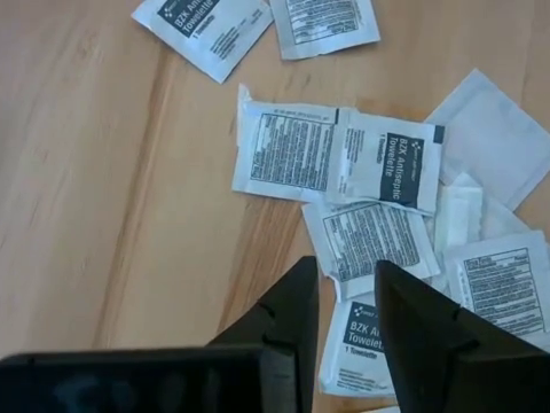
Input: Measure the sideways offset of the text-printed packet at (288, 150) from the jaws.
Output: In the left-right direction, the text-printed packet at (288, 150) is displaced from the claw by 2.5 centimetres to the left.
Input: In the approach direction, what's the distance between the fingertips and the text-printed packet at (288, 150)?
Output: The approach-axis offset between the TCP and the text-printed packet at (288, 150) is 8.7 centimetres.
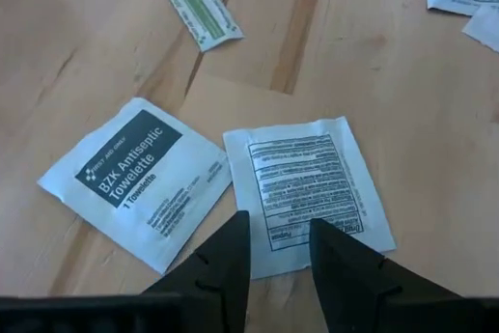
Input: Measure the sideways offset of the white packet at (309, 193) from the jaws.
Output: In the left-right direction, the white packet at (309, 193) is displaced from the claw by 1.1 centimetres to the right.
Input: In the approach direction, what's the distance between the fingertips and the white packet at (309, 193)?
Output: The approach-axis offset between the TCP and the white packet at (309, 193) is 1.1 centimetres.
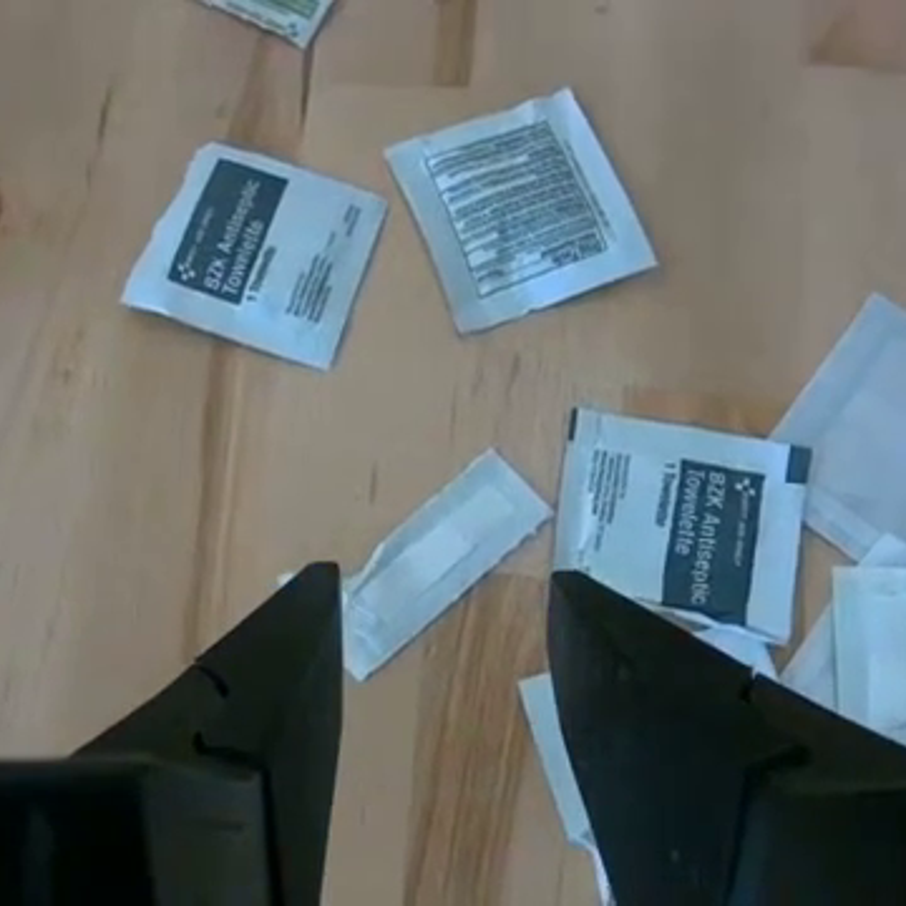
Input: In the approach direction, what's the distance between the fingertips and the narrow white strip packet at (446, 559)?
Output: The approach-axis offset between the TCP and the narrow white strip packet at (446, 559) is 7.7 centimetres.
